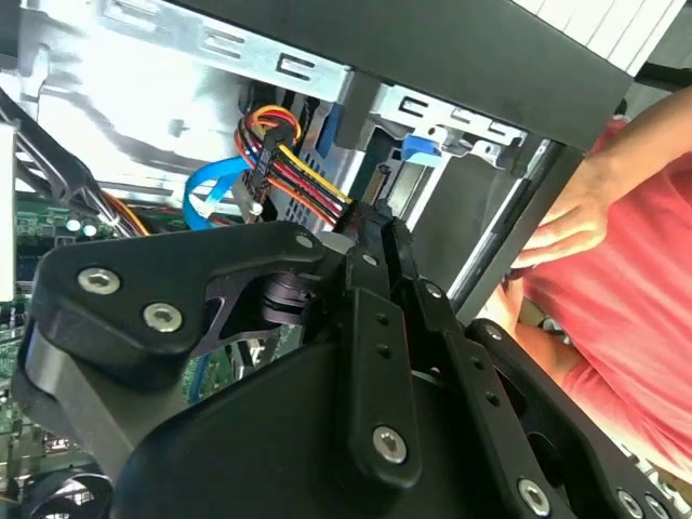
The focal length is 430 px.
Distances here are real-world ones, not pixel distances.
The spot at (261, 61) from the spot at (44, 190), distance?

Approx. 136 mm.

How far into the scene is the spot at (32, 72), counting from the camera?

Approx. 189 mm.

Tell me the distance between the camera and the spot at (418, 253).

Approx. 285 mm.

The spot at (261, 61): less than 200 mm from camera? Yes or no?

Yes.

Estimate the distance that separates the spot at (418, 253) and the spot at (32, 72).

Approx. 226 mm.

Give the depth of the spot at (41, 399) relative to the camera.

Approx. 72 mm.

I want to know how far the spot at (44, 190) is from the camera.

Approx. 193 mm.

